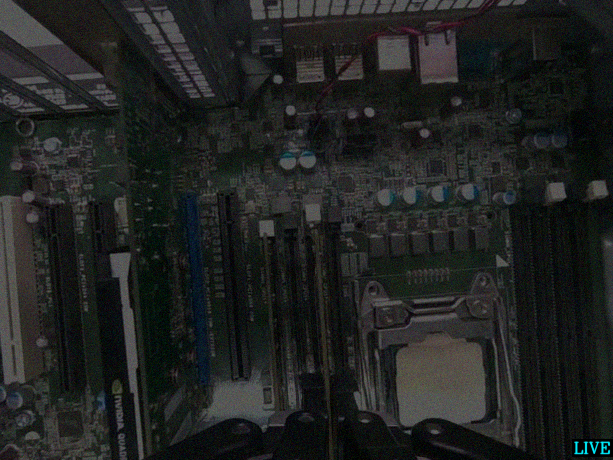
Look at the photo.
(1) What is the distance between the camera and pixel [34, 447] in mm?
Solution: 188 millimetres
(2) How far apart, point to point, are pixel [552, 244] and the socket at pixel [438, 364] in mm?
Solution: 84 millimetres
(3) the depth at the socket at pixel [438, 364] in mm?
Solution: 190 millimetres
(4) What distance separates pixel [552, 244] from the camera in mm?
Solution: 199 millimetres
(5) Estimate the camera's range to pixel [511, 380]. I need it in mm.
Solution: 196 millimetres
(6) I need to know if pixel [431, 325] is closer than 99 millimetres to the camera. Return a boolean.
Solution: false
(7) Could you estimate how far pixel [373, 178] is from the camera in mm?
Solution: 197 millimetres
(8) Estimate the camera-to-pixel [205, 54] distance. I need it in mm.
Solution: 143 millimetres
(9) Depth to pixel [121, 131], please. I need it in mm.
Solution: 122 millimetres
